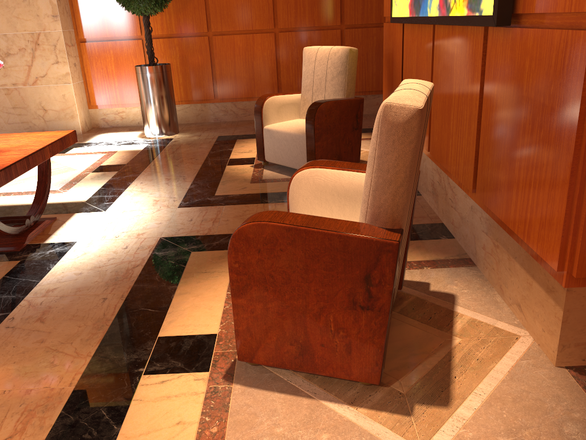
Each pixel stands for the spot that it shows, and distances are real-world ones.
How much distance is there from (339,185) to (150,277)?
1104mm

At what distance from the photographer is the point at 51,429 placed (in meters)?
1.62

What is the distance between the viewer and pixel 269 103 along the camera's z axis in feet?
13.9

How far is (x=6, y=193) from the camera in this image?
13.2ft

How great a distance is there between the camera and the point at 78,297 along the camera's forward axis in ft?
7.91

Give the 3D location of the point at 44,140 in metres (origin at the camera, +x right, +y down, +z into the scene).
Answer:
(-1.60, -0.38, 3.26)

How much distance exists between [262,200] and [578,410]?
2.37 m

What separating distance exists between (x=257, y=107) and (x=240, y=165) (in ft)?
1.79

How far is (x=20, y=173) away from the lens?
2.81 metres

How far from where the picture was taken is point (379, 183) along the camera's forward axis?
1.53 meters

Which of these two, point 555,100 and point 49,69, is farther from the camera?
point 49,69

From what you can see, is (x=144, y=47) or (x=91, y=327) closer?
(x=91, y=327)

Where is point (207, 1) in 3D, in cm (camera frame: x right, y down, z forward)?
(-101, -234, 600)

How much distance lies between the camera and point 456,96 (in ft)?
8.44

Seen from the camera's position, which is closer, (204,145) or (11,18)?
(204,145)

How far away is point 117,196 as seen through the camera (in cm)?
381

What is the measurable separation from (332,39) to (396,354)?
195 inches

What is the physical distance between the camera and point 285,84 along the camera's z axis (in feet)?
20.7

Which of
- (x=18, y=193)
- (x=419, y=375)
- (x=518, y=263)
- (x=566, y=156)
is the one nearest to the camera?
(x=566, y=156)

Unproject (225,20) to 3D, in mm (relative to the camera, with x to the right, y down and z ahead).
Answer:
(-810, -2133, 6057)

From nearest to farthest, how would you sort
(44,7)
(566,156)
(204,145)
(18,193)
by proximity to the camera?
1. (566,156)
2. (18,193)
3. (204,145)
4. (44,7)

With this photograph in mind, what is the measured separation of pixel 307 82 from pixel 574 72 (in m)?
2.98

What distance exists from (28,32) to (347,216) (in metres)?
5.22
